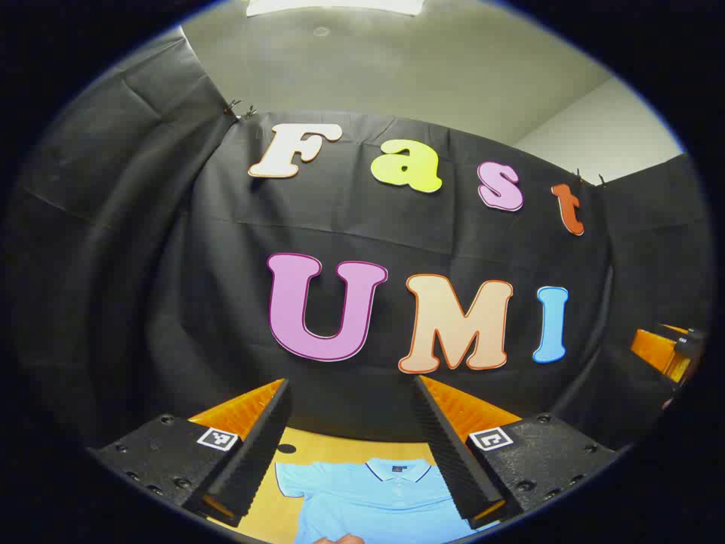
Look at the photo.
the black cloth wall seen at [189, 250] camera depth - 24.3 in
lens-to-spot at [333, 408] distance - 22.7 in
the spot at [214, 326] z distance from camera - 23.2 in
depth at the spot at [523, 124] - 74.2 in
